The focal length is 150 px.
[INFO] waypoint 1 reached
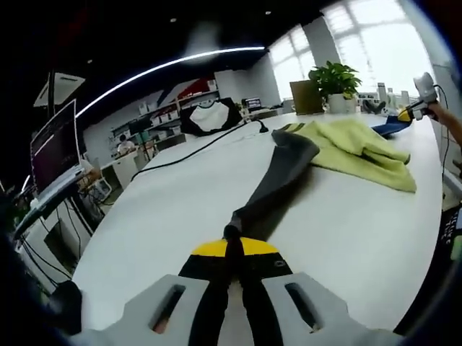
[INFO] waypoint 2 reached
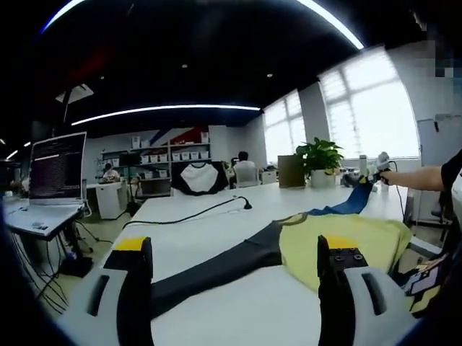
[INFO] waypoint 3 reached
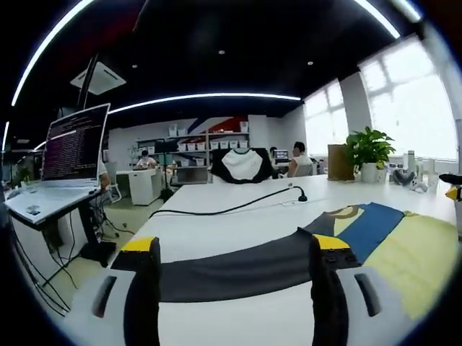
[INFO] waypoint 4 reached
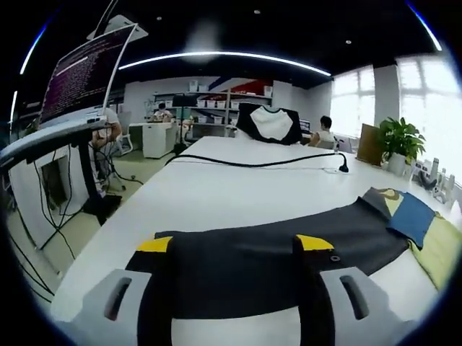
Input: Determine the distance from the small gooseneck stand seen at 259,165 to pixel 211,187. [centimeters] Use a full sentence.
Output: The straight-line distance between the small gooseneck stand seen at 259,165 and pixel 211,187 is 16.1 cm.
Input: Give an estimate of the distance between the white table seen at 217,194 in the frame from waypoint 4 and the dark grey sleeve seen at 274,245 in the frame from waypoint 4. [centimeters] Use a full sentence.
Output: As the crow flies, the white table seen at 217,194 in the frame from waypoint 4 to the dark grey sleeve seen at 274,245 in the frame from waypoint 4 is 11.8 cm.
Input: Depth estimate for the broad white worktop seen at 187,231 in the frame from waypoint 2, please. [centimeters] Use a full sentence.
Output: The range from the camera to the broad white worktop seen at 187,231 in the frame from waypoint 2 is 45.2 cm.
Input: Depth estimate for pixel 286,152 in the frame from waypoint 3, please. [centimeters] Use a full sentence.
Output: From the look of it, pixel 286,152 in the frame from waypoint 3 is 343.8 cm from the camera.
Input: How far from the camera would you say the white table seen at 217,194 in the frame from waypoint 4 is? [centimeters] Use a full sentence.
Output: The range from the camera to the white table seen at 217,194 in the frame from waypoint 4 is 22.1 cm.
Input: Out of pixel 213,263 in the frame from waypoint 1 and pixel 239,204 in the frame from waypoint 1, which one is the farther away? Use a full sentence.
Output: Of the pair pixel 213,263 in the frame from waypoint 1 and pixel 239,204 in the frame from waypoint 1, the one farther out is pixel 239,204 in the frame from waypoint 1.
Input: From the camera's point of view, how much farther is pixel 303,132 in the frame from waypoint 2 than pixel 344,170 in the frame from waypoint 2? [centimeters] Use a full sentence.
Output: With pixel 344,170 in the frame from waypoint 2 set to zero depth, pixel 303,132 in the frame from waypoint 2 sits at 217.6 cm.
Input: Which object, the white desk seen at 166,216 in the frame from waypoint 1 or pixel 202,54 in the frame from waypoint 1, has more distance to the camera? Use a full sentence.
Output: From the camera's viewpoint, the farther of the white desk seen at 166,216 in the frame from waypoint 1 and pixel 202,54 in the frame from waypoint 1 is pixel 202,54 in the frame from waypoint 1.
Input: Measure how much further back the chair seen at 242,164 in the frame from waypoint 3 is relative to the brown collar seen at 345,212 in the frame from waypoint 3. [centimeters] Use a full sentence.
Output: The additional distance from the camera to the chair seen at 242,164 in the frame from waypoint 3, beyond the brown collar seen at 345,212 in the frame from waypoint 3, is 81.4 cm.
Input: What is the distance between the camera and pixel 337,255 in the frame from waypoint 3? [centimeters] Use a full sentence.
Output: The z-distance from the camera to pixel 337,255 in the frame from waypoint 3 is 6.7 cm.
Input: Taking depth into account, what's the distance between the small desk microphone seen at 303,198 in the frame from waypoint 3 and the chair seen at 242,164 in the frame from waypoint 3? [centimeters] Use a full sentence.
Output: In the real scene, the small desk microphone seen at 303,198 in the frame from waypoint 3 and the chair seen at 242,164 in the frame from waypoint 3 are separated by 68.4 cm, point to point.
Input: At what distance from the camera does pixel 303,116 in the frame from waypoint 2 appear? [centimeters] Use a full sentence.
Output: The distance from the camera to pixel 303,116 in the frame from waypoint 2 is 296.2 cm.
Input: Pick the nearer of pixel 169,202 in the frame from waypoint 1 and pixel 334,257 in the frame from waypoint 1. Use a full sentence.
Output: Of pixel 169,202 in the frame from waypoint 1 and pixel 334,257 in the frame from waypoint 1, the camera is closer to pixel 334,257 in the frame from waypoint 1.
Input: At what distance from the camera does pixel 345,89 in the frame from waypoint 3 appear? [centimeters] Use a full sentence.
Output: Looking through the camera, pixel 345,89 in the frame from waypoint 3 is about 217.6 cm away.
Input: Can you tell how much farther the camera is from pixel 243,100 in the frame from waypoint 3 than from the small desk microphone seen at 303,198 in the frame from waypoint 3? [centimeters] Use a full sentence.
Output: The depth of pixel 243,100 in the frame from waypoint 3 exceeds that of the small desk microphone seen at 303,198 in the frame from waypoint 3 by 396.1 cm.
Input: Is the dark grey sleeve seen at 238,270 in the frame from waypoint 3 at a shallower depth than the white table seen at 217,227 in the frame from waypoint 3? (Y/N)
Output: Y
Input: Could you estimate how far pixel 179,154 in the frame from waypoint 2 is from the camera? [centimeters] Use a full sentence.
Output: The camera is separated from pixel 179,154 in the frame from waypoint 2 by 491.4 cm.
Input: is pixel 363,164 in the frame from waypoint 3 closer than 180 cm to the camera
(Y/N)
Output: Y
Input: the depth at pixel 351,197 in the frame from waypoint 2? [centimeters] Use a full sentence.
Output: Along the camera's viewing axis, pixel 351,197 in the frame from waypoint 2 is 52.9 cm out.
